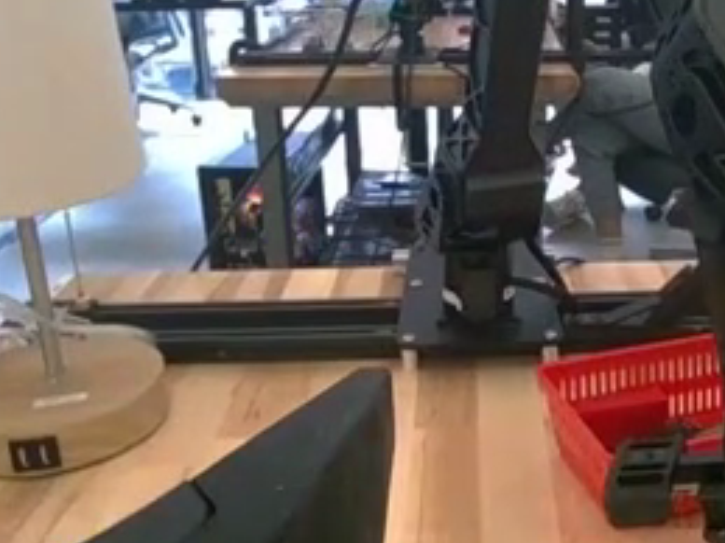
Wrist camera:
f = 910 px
The point at <373, 426> sits 9.2 cm from the camera.
Seen from the camera, the point at <54, 183> lies at a depth of 54.7 cm.
The camera is separated from the point at <169, 452> by 61.8 cm.
